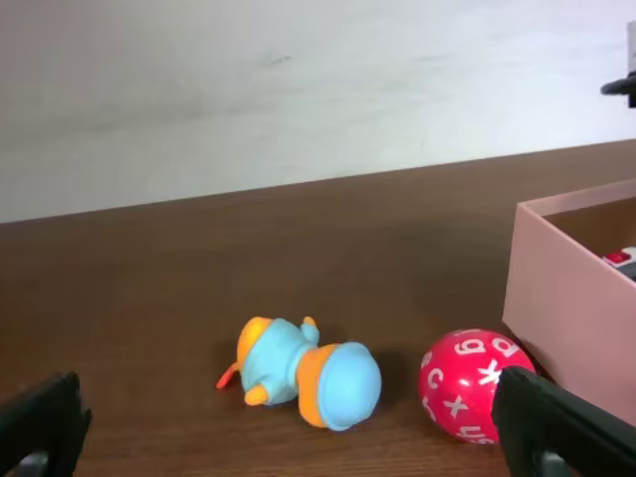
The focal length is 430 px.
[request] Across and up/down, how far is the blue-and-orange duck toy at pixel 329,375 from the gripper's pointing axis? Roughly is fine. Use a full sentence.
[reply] In the gripper's own frame, pointing the fingers straight at the blue-and-orange duck toy at pixel 329,375 calls for a shift of 0.02 m to the right and 0.11 m down.
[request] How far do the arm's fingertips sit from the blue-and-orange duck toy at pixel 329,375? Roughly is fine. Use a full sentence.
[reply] Distance from the claw tips to the blue-and-orange duck toy at pixel 329,375 is estimated at 0.17 m.
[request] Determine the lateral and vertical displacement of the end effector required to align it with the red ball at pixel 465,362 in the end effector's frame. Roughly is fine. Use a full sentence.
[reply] To line the gripper up with the red ball at pixel 465,362 in its own frame, it should move 0.09 m to the right and 0.09 m down.
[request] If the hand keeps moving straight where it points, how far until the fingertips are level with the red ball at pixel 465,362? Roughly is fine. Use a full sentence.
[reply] In the gripper's forward direction, the gap from the tips to the red ball at pixel 465,362 measures 0.11 m.
